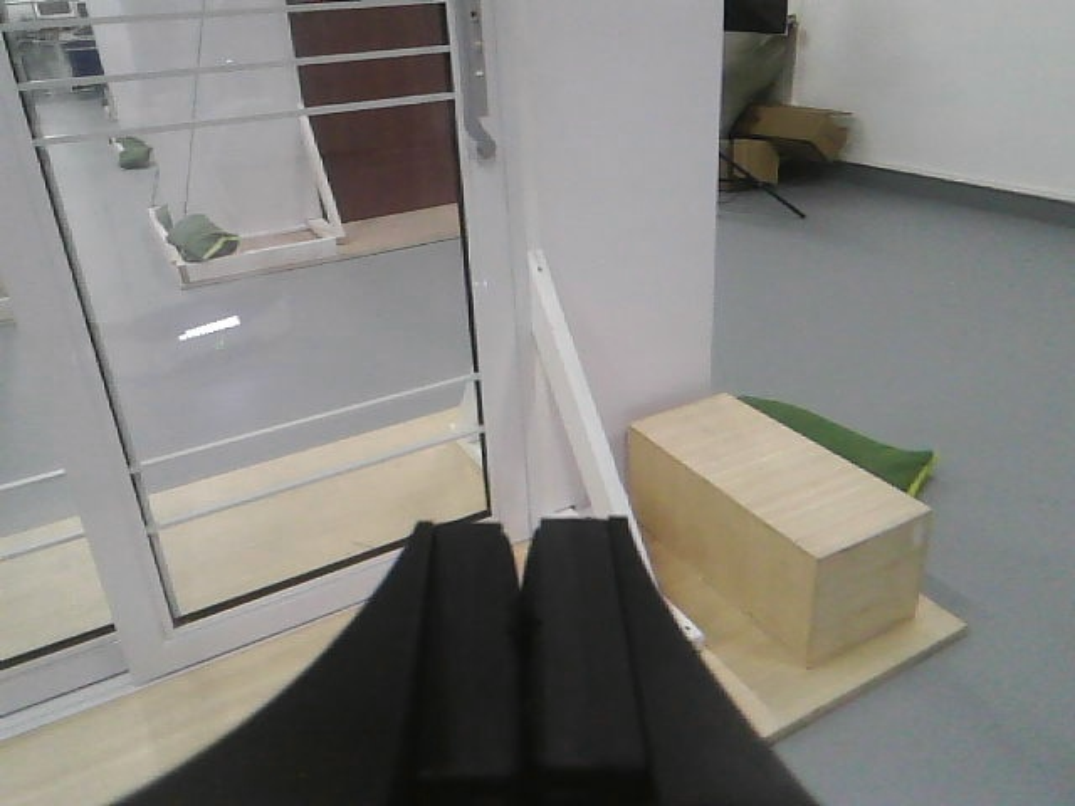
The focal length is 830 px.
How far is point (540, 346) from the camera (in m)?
1.43
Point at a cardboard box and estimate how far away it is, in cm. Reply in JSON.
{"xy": [790, 529], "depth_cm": 125.0}
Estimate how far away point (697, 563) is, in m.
1.47
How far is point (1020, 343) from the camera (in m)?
2.33
